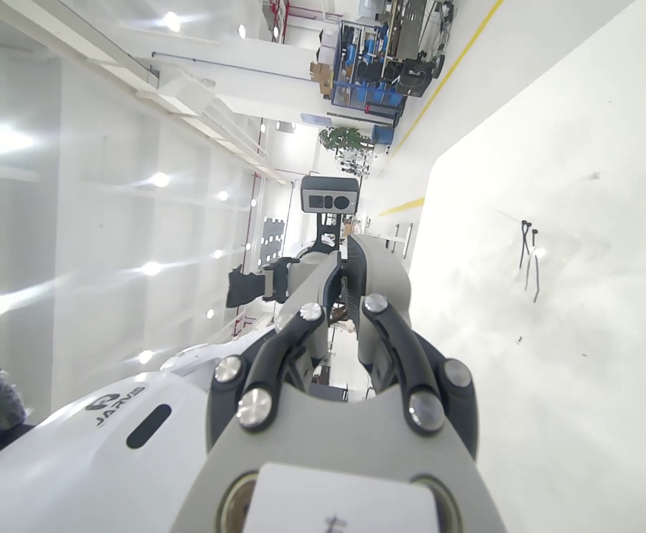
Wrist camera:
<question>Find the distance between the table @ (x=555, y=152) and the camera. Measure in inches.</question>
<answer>11.6 inches.</answer>
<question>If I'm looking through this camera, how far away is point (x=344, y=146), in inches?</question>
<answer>That's 243.7 inches.</answer>
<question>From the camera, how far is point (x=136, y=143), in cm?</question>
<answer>Estimated at 544.8 centimeters.</answer>
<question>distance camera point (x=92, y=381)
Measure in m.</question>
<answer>Its depth is about 4.766 meters.</answer>
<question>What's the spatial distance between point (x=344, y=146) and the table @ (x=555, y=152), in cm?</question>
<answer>Roughly 649.9 centimeters in a straight line.</answer>
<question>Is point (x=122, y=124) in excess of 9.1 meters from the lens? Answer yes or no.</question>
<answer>no</answer>
